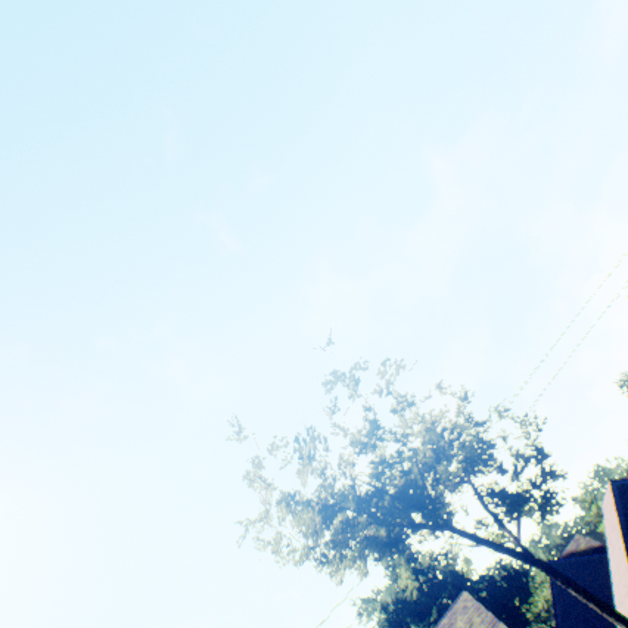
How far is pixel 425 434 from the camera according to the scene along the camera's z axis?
22.4m

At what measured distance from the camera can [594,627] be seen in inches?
2192

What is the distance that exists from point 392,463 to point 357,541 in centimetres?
532

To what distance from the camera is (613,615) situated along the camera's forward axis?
61.0 ft

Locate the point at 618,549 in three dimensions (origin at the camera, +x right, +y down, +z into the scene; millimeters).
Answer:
(17944, 14002, 27912)

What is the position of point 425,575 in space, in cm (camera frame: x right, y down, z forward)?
(1575, 3741, 6608)

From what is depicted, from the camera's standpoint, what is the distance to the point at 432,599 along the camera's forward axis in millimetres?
64194

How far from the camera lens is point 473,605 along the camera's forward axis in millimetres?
30336

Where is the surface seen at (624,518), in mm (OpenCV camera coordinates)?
(17932, 11937, 27444)

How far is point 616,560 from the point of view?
95.0 ft

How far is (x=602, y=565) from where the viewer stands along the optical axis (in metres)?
51.1

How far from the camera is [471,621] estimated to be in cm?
2938

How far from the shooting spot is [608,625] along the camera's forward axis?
47906mm

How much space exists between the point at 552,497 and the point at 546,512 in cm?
108

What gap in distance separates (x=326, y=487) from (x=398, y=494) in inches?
203
